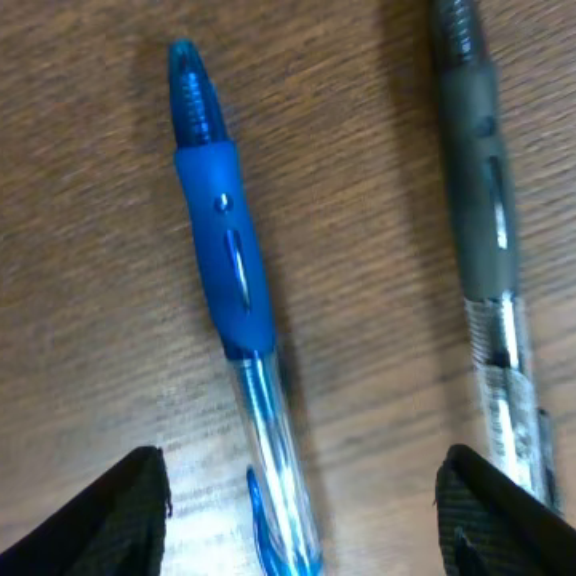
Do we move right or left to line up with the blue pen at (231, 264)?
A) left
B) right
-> A)
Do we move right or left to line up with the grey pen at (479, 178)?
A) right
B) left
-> A)
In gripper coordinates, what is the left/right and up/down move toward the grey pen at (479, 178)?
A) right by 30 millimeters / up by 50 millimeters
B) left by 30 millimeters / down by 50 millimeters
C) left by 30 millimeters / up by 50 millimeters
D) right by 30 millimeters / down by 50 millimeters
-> A)
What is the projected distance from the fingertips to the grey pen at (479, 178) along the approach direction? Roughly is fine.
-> 18 millimeters
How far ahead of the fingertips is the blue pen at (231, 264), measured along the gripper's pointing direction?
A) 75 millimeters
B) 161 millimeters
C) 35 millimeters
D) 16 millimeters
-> D)
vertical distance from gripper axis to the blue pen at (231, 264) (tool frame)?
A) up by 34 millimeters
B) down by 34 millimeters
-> A)
